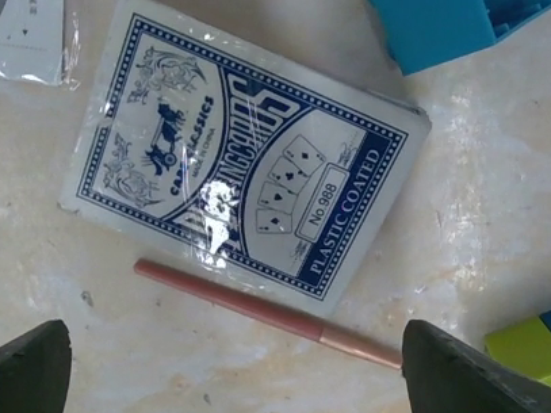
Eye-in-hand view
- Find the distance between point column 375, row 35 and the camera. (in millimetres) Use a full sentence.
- From the lens, point column 375, row 35 is about 173 millimetres away.
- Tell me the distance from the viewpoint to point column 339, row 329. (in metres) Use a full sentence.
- From where the picture was taken, point column 339, row 329 is about 0.198 metres away.
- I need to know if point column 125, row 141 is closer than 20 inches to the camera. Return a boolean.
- true
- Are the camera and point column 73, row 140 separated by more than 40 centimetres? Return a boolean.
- false
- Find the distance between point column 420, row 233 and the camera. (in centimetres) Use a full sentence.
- The camera sees point column 420, row 233 at a depth of 18.7 centimetres.
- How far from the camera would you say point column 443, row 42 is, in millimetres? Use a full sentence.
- Relative to the camera, point column 443, row 42 sits at a depth of 150 millimetres.
